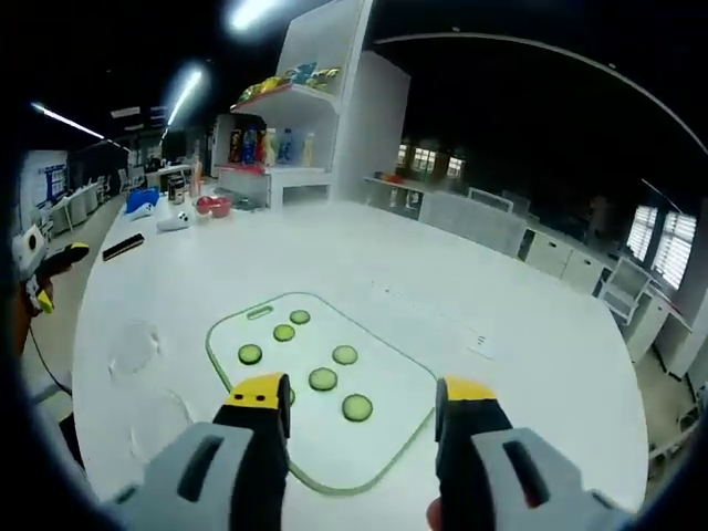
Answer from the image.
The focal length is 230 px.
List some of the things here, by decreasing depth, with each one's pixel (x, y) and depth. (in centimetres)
- white chair: [505, 205], 167.7 cm
- white shelf: [292, 105], 89.8 cm
- white chair: [501, 231], 81.7 cm
- red bowl: [220, 207], 68.1 cm
- white game controller: [181, 220], 57.2 cm
- green cucumber slice: [301, 316], 33.1 cm
- white cutting board: [294, 334], 30.0 cm
- green cucumber slice: [283, 332], 29.6 cm
- green cucumber slice: [342, 354], 27.7 cm
- green cucumber slice: [249, 354], 24.7 cm
- green cucumber slice: [321, 378], 24.0 cm
- green cucumber slice: [356, 408], 21.1 cm

